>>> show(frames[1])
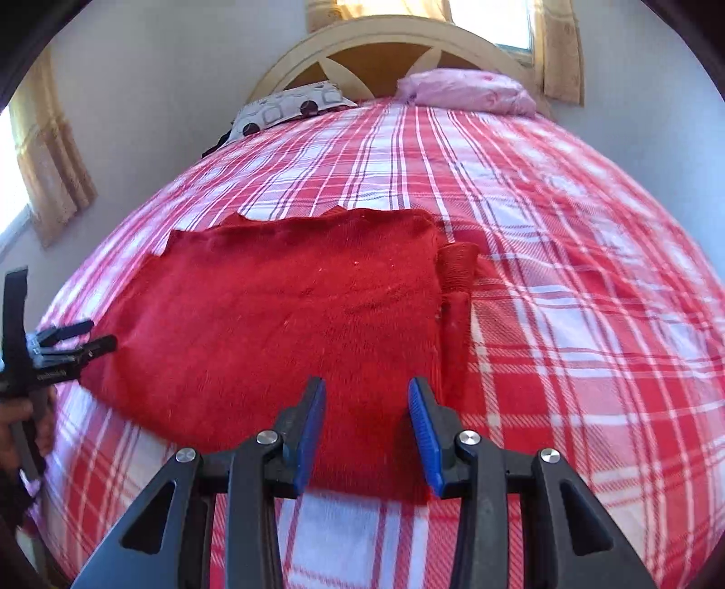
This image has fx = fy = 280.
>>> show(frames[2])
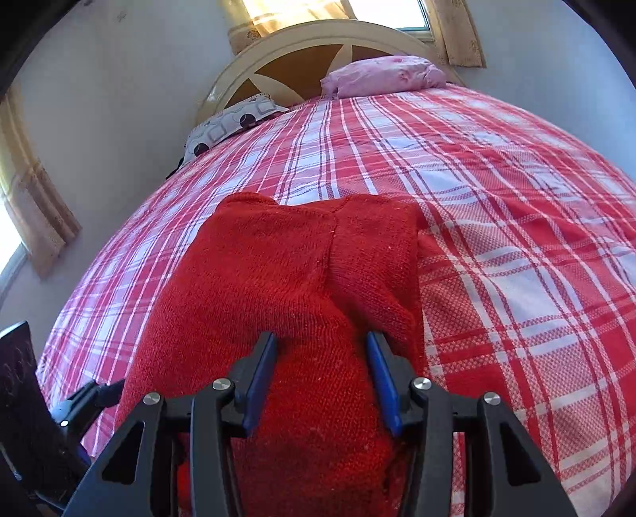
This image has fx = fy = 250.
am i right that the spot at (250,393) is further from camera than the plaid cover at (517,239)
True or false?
false
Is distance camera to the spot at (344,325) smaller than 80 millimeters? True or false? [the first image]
false
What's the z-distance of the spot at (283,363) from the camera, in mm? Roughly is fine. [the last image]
It's roughly 115 millimeters from the lens.
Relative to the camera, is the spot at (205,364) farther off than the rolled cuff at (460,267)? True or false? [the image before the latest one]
false
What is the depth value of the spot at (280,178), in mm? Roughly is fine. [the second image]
Roughly 371 millimeters from the viewpoint.
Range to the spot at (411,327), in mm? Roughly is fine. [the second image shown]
I'd estimate 113 millimeters.
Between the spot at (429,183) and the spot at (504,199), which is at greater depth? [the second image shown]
The spot at (429,183), it's more distant.
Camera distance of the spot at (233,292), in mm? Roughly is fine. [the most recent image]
About 144 millimeters from the camera.
